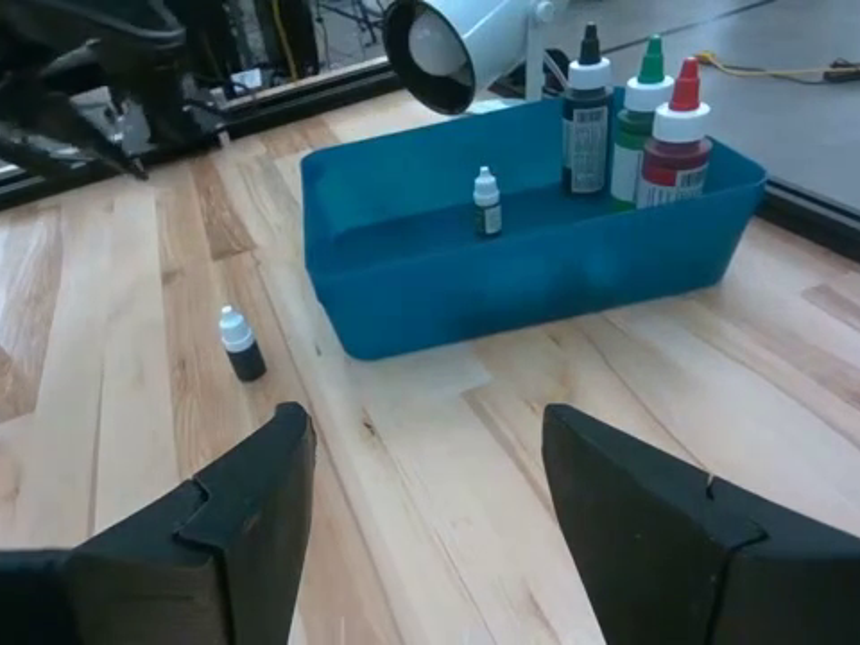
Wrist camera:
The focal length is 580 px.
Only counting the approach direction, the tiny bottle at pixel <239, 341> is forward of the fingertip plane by nine inches.
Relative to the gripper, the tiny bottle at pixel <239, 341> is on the left.
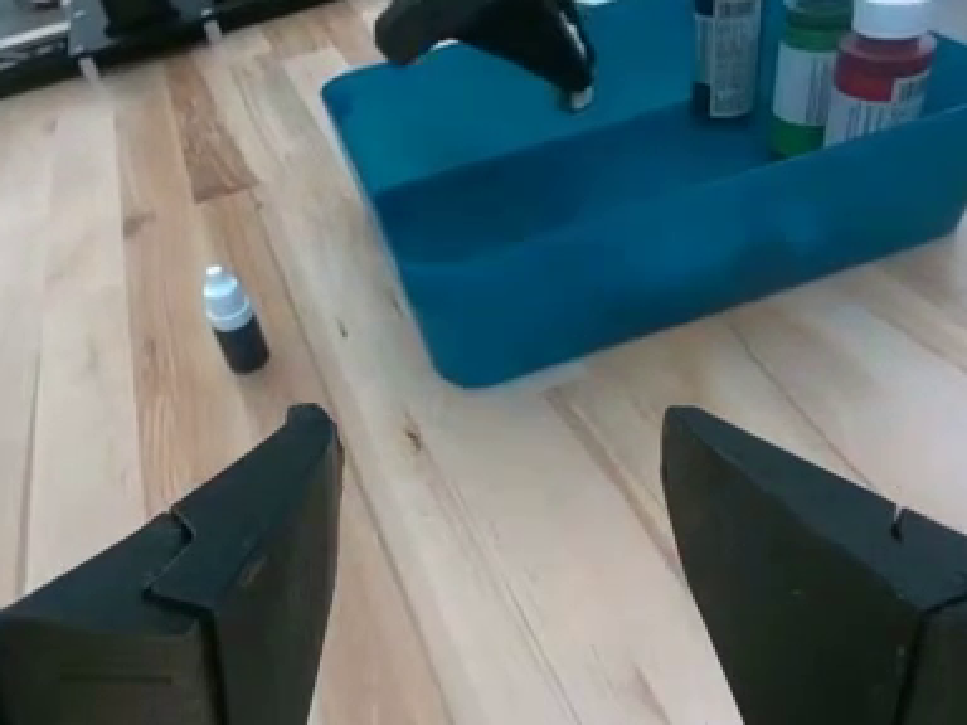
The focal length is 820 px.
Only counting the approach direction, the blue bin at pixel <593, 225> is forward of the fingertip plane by seven inches.
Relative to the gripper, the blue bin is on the right.
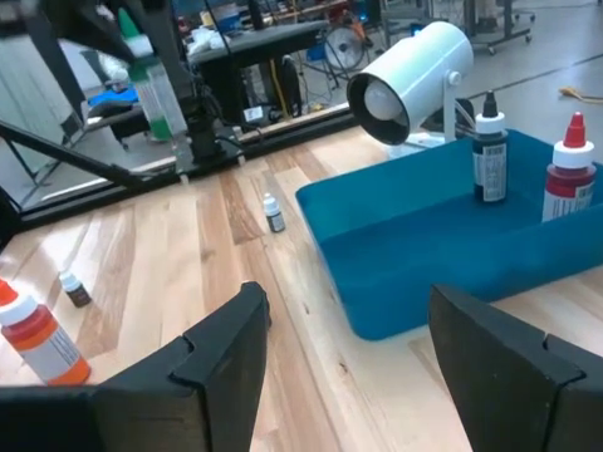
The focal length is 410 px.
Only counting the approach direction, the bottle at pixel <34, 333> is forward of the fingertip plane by seven inches.
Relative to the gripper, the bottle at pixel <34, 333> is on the left.
